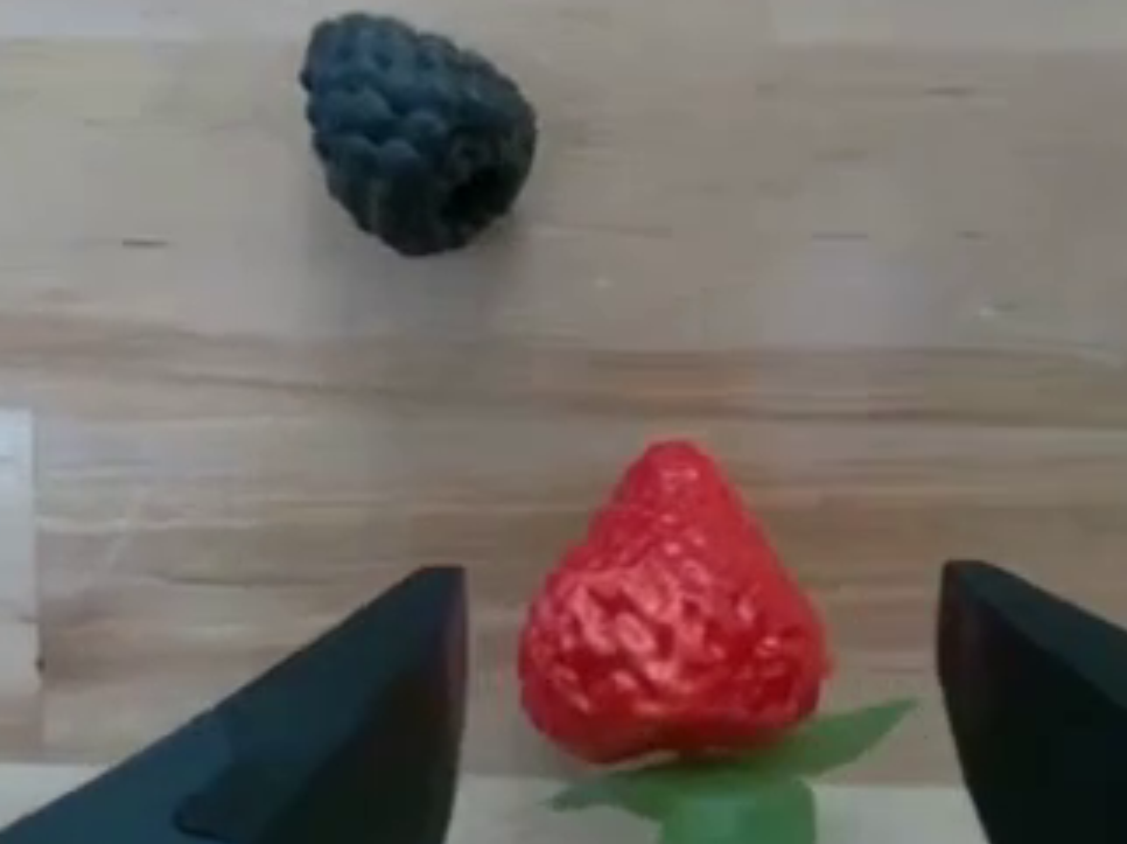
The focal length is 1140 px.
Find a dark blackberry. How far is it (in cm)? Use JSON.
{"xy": [421, 117], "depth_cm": 11.5}
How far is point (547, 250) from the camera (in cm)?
14.0
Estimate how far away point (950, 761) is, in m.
0.144
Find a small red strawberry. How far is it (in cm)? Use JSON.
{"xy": [677, 639], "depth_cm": 11.1}
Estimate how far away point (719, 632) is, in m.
0.112
